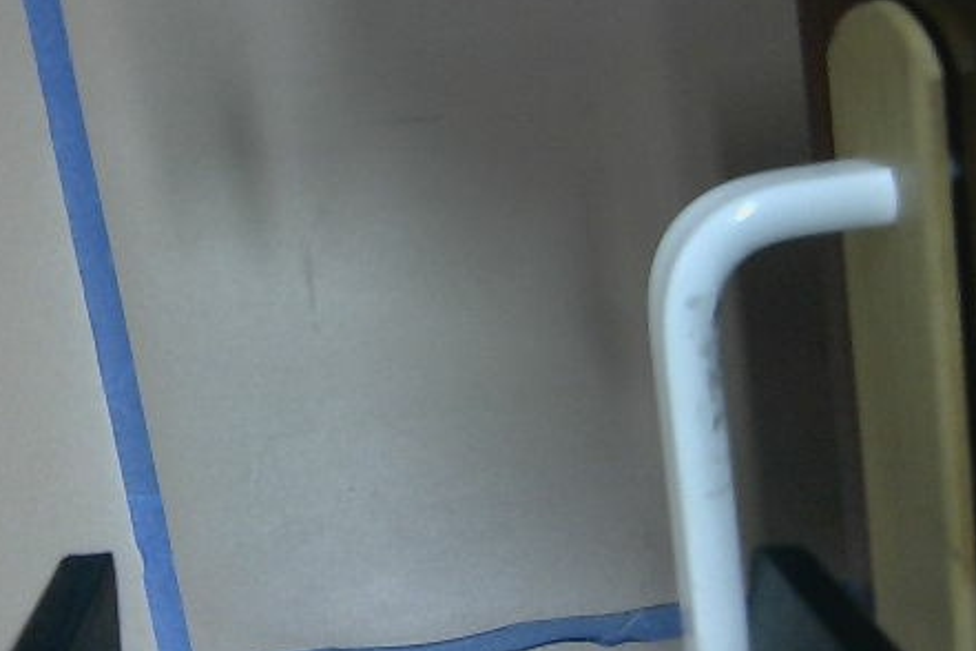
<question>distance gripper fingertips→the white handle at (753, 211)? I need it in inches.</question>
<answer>2.9 inches</answer>
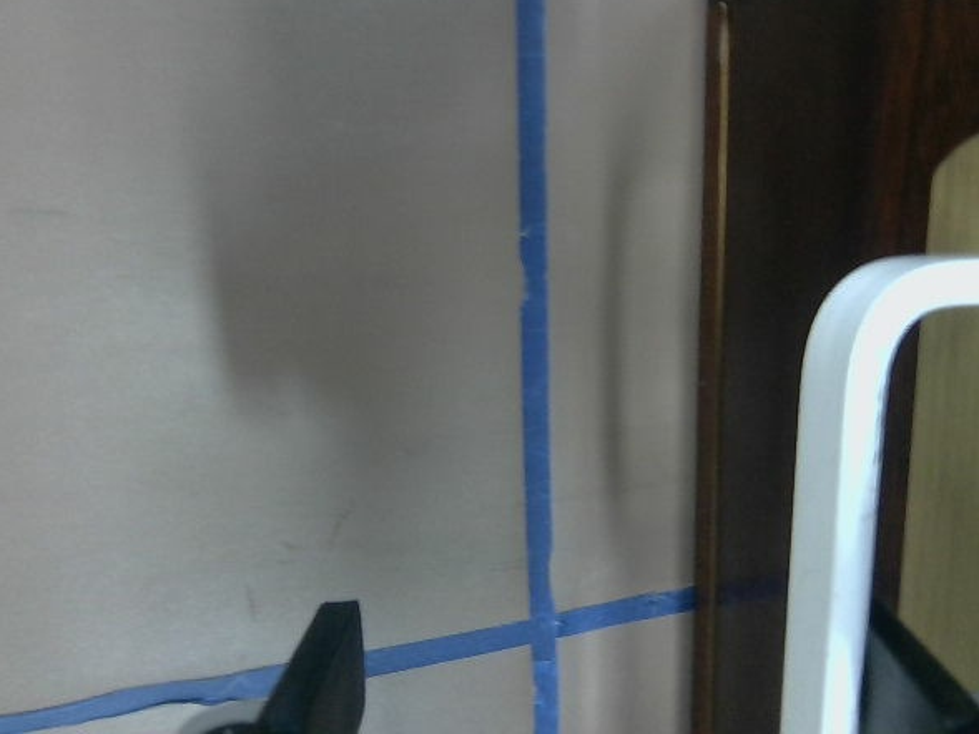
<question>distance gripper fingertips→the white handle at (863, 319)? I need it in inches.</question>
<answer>3.2 inches</answer>
